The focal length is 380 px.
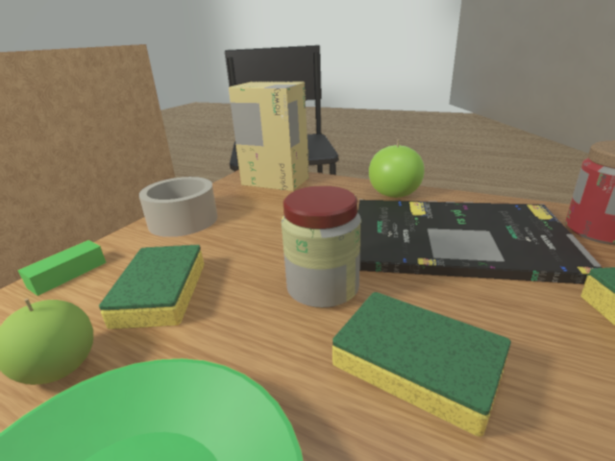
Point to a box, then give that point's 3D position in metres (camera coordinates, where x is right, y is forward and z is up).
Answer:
(271,133), at (-0.055, 0.576, 0.148)

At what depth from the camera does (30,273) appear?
38.0cm

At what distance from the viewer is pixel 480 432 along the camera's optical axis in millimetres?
226

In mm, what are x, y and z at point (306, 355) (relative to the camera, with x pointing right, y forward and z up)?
(-1, 295, -98)

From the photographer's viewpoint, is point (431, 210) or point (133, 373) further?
point (431, 210)

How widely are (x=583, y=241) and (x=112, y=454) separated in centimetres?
49.1

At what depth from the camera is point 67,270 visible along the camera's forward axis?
1.316 ft

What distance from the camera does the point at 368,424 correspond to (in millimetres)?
240

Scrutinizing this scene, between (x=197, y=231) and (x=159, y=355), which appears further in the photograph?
(x=197, y=231)

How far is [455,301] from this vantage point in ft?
1.13

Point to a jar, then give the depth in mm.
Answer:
(321, 245), 308 mm

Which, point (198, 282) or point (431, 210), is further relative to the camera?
point (431, 210)

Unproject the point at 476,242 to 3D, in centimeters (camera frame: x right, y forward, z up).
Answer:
(18.5, 41.3, -1.3)

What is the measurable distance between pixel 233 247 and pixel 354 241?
18.5 cm

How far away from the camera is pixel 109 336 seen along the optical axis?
0.33 m

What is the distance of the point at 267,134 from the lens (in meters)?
0.58

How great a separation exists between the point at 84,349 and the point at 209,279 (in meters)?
0.14

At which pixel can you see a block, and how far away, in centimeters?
(61, 267), 39.6 centimeters

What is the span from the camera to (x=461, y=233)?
1.416 ft

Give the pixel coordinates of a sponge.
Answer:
[154,287]

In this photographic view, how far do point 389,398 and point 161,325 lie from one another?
200 mm
